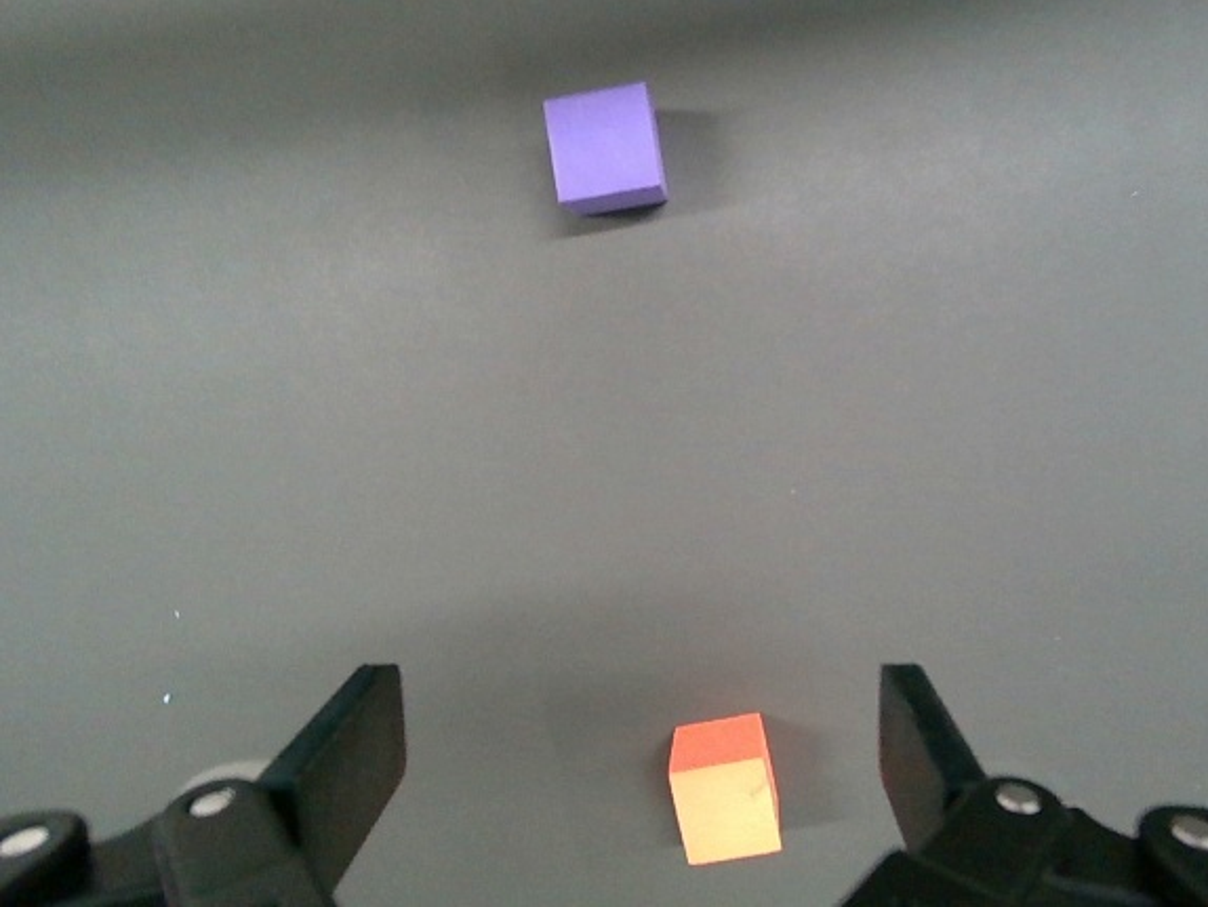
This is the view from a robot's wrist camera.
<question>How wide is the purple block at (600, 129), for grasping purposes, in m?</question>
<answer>0.067</answer>
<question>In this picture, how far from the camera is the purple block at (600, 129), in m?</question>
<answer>0.506</answer>
